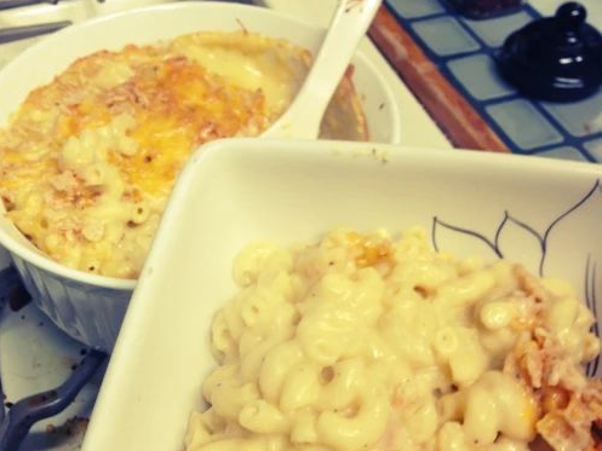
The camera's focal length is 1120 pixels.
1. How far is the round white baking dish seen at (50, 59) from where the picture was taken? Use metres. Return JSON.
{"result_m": 0.573}
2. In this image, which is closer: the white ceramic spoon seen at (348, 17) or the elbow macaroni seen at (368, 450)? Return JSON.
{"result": "elbow macaroni"}
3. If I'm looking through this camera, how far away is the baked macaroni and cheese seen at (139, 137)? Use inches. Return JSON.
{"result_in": 21.5}
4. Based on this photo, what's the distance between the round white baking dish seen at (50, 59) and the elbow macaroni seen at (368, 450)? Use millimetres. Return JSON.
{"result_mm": 288}
